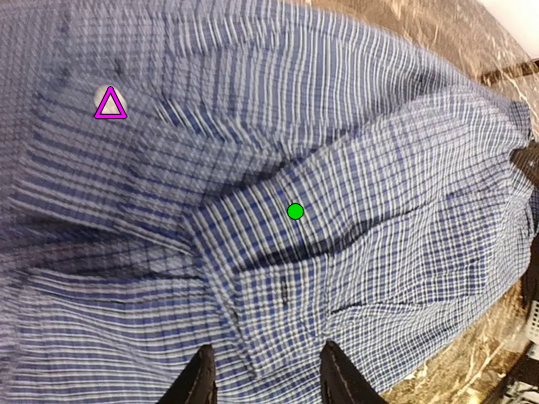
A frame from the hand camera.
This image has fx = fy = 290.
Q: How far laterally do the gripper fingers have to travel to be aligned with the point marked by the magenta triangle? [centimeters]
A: 7.8 left
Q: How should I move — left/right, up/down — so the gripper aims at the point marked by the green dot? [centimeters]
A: 1.4 right; 2.2 up
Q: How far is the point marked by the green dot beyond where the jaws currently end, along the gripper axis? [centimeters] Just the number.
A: 7.3
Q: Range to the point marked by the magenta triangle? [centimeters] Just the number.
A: 12.4
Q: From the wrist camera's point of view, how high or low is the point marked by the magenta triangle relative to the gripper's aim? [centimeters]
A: 8.2 up
